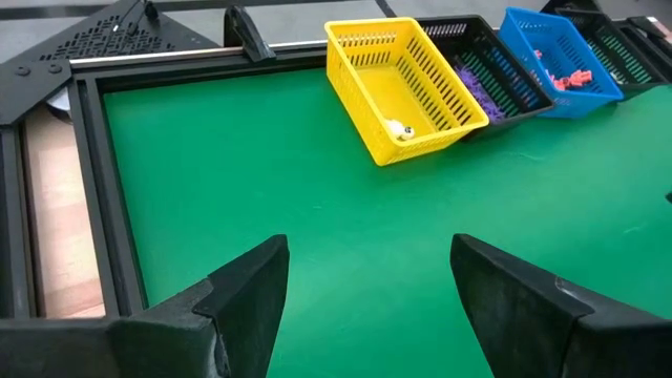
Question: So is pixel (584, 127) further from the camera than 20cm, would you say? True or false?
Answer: true

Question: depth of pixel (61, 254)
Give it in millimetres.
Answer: Approximately 222mm.

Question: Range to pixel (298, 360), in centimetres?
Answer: Depth: 22.7cm.

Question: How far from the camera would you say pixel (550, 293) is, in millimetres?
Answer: 66mm from the camera.

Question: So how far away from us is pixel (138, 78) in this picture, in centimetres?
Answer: It's roughly 28.7cm from the lens.

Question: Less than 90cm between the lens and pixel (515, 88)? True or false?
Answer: true

